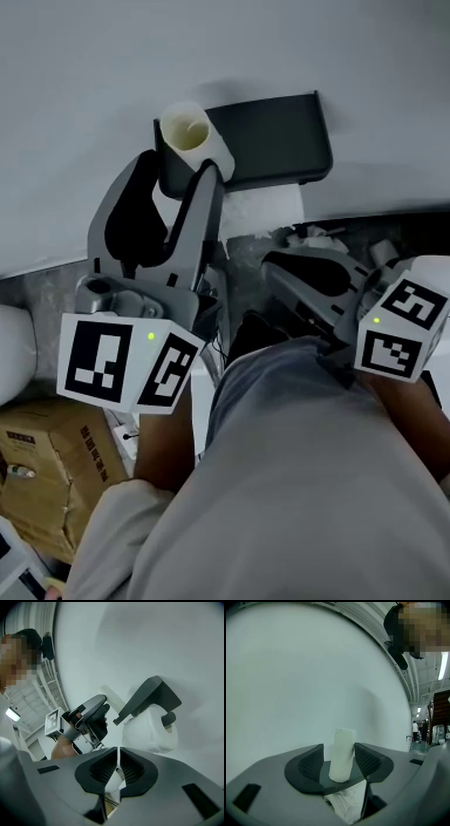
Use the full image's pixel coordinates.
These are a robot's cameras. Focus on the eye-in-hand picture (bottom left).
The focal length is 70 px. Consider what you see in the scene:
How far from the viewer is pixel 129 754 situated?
77 millimetres

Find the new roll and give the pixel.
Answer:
(152,731)

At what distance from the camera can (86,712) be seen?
15.4 cm

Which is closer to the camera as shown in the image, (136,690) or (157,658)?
(157,658)

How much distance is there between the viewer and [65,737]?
0.464 ft

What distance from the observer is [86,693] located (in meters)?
0.476

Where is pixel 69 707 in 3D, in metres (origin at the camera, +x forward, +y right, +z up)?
(1.961, -1.369, 0.213)

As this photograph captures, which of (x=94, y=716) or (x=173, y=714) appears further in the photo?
(x=94, y=716)

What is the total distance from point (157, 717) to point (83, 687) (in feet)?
1.606

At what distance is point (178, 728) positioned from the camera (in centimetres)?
14.2

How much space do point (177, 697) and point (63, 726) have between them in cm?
28.1

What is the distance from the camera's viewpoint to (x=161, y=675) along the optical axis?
120mm

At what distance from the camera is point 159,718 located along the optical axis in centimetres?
9.8

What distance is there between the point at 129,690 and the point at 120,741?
40.0cm

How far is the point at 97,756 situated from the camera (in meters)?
0.074

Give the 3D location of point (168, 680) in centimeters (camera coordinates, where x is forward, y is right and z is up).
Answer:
(11.3, 13.1, 8.2)

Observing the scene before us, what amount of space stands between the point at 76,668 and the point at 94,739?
490 millimetres

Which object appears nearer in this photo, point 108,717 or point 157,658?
point 157,658
